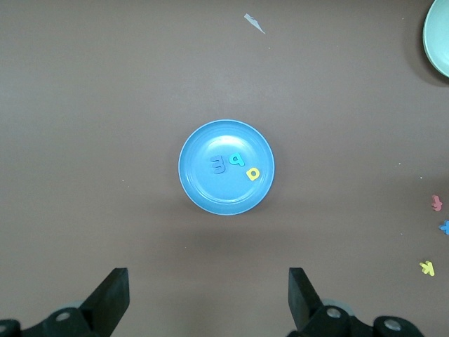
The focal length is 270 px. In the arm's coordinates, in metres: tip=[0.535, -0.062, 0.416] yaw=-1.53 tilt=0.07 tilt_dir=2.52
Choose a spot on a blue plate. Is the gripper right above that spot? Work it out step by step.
Blue plate: pixel (226, 161)
Where the gripper would land: (230, 172)
Gap right in the image ≈ -0.007 m
Gap up in the image ≈ 0.024 m
Image right, in the arm's axes = (cos(yaw), sin(yaw)) = (cos(-1.53), sin(-1.53)) = (0.041, -0.999)
Image up, in the arm's axes = (-sin(yaw), cos(yaw)) = (0.999, 0.041)
Move = gap right × image right + gap up × image up = -0.007 × (0.041, -0.999) + 0.024 × (0.999, 0.041) = (0.024, 0.008) m
Goal = tip + move = (0.535, -0.062) + (0.024, 0.008) = (0.559, -0.054) m
Distance to move = √(0.024² + 0.008²) = 0.025 m
Lined up (within 0.02 m)? 0.025 ≥ 0.02, so no
